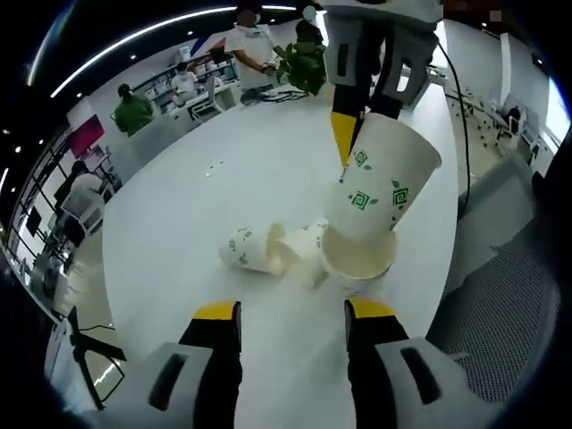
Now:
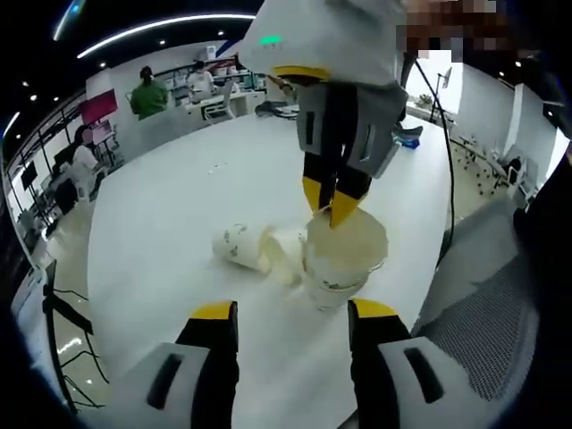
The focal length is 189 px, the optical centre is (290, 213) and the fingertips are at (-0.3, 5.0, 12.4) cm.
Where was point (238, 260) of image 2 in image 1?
[248, 266]
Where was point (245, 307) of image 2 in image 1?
[263, 311]
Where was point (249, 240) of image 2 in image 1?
[256, 244]
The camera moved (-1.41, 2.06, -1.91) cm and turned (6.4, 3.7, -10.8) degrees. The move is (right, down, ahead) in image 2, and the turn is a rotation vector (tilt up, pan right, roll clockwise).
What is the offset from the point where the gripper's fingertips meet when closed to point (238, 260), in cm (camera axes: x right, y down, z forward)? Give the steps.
Match in image 1: (248, 266)
Lens distortion: small
With the camera's turn undone = (248, 266) rotated by (-6.4, -3.7, 10.8) degrees = (221, 280)
Shift in y = 280 - 260 = 20 px
Pixels from centre = 280 - 213 = 67 px
Depth = (focal length · move down - pixels from centre · move ahead) / shift = (189 · 2.06 - 67 · (-1.91)) / 20 = (389.34 - (-127.97)) / 20 = 517.31 / 20 = 25.9 cm
Right of the camera ≈ -7.5 cm
Down from the camera ≈ 6.7 cm
Offset = (right, down, depth) - fingertips = (-7.5, 6.7, 25.9) - (-0.3, 5.0, 12.4) = (-7.2, 1.7, 13.5) cm
Would closing now pinch that exact spot? no
